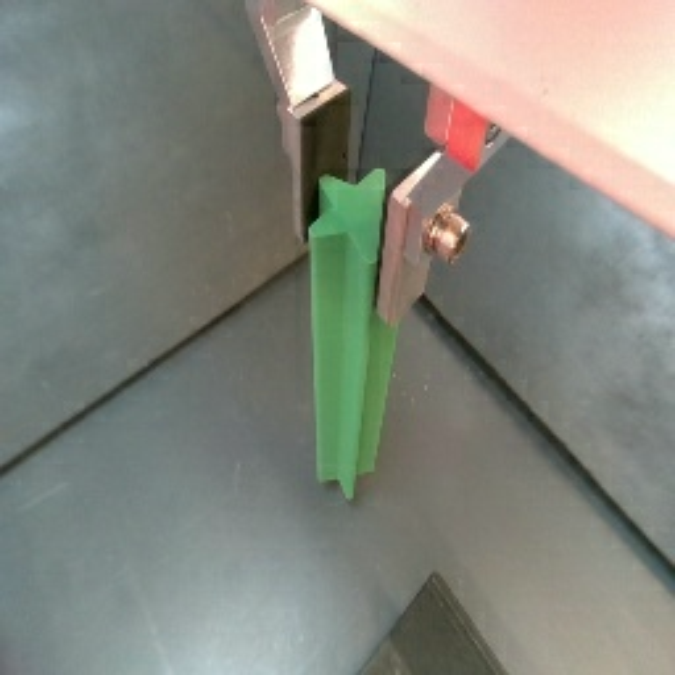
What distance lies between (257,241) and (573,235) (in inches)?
8.98

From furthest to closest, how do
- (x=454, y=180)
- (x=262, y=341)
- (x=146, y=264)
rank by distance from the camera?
(x=262, y=341) > (x=146, y=264) > (x=454, y=180)

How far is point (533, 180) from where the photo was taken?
0.938 feet

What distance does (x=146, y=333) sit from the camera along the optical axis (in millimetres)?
298

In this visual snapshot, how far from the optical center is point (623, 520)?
25.9 centimetres

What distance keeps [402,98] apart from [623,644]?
31.7 centimetres

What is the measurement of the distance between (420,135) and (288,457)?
0.22m

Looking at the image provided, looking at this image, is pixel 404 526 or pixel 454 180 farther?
pixel 404 526

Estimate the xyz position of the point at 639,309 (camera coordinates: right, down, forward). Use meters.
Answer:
(0.191, -0.014, 0.251)

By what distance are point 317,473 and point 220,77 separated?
230 millimetres

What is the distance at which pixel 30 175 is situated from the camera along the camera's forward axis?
260 millimetres

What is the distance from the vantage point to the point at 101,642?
22.8 cm

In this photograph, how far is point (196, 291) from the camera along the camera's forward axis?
0.31 metres

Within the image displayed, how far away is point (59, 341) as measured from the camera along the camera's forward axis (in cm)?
27.3

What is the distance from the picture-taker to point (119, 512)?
0.26 metres

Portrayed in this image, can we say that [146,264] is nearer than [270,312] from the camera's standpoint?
Yes

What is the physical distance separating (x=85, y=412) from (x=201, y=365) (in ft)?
0.27

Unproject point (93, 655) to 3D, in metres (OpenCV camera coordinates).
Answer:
(-0.130, 0.130, 0.225)

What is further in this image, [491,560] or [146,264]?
[146,264]

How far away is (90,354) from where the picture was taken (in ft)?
0.93

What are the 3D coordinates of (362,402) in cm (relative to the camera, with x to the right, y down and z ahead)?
(1.5, 2.1, 18.8)

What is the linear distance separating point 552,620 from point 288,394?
0.634ft

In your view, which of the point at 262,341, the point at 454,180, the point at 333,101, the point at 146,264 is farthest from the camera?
the point at 262,341
